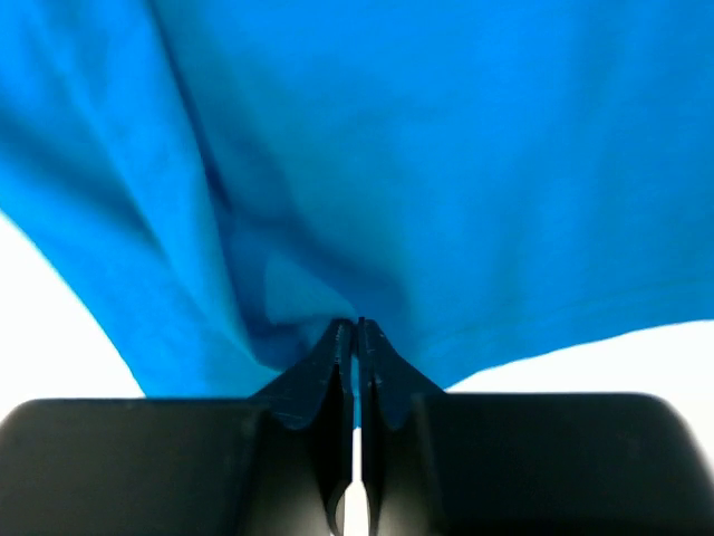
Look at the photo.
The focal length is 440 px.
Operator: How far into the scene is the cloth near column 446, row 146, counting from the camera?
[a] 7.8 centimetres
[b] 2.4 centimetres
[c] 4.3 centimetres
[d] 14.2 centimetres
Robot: d
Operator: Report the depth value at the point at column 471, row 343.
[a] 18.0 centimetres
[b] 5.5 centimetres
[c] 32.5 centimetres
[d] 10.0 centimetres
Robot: a
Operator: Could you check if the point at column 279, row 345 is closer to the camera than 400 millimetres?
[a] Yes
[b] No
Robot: a
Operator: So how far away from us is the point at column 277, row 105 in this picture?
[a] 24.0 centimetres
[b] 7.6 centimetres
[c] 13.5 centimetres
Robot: c
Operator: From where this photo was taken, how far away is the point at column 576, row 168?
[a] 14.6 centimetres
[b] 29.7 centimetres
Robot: a
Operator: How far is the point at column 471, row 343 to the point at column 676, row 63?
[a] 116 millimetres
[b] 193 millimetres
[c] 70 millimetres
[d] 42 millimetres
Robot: a
